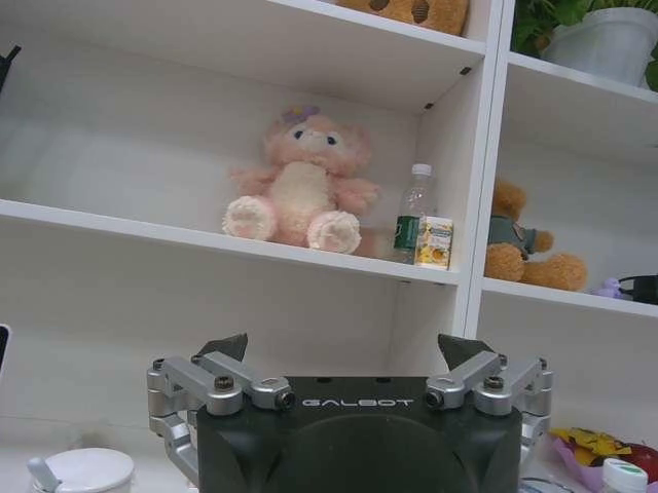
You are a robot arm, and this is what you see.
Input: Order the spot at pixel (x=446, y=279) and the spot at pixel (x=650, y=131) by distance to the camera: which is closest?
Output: The spot at pixel (x=446, y=279).
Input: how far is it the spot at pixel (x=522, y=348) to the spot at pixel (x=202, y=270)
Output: ~68 cm.
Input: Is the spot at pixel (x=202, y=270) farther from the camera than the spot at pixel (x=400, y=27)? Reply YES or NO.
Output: YES.
